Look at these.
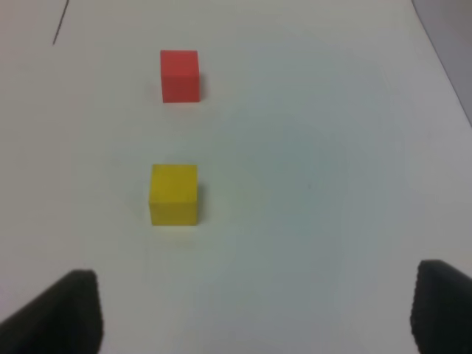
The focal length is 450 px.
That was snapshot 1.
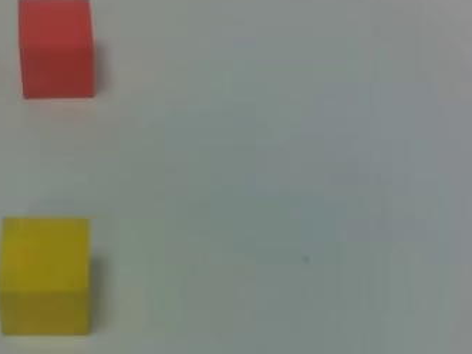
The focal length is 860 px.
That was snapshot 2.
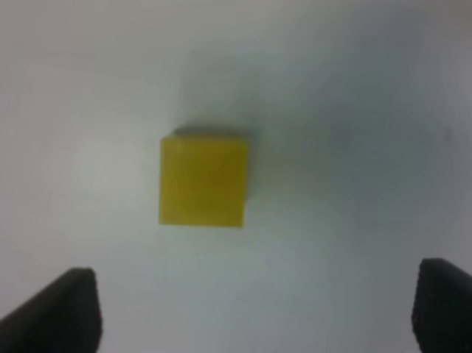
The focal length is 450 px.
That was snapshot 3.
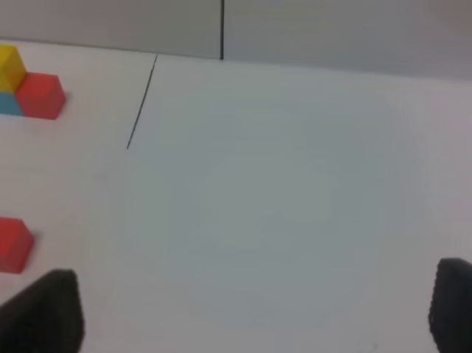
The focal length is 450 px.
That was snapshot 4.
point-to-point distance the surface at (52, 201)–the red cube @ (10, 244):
8.3 cm
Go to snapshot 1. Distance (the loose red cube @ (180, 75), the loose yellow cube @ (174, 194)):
15.3 cm
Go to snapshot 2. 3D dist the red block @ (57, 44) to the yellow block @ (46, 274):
15.4 cm
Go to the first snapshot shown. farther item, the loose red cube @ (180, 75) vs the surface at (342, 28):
the surface at (342, 28)
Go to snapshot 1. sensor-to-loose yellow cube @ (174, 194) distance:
38.3 cm
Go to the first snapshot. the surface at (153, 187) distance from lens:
38.6 cm
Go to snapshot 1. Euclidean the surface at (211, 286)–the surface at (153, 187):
9.7 cm
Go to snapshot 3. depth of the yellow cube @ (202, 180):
20.8 cm
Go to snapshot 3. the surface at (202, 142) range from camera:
20.7 cm
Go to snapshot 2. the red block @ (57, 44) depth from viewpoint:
47.7 cm
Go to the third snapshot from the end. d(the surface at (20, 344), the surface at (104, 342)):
3.9 cm
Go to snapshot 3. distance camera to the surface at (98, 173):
24.4 cm
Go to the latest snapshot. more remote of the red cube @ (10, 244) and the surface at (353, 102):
the surface at (353, 102)
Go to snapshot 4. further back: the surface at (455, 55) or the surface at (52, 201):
the surface at (455, 55)
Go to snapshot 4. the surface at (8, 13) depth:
64.7 cm
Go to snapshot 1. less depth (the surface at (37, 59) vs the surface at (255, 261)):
the surface at (255, 261)
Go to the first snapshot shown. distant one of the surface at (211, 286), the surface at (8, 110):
the surface at (8, 110)
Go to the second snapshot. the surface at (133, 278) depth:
42.7 cm
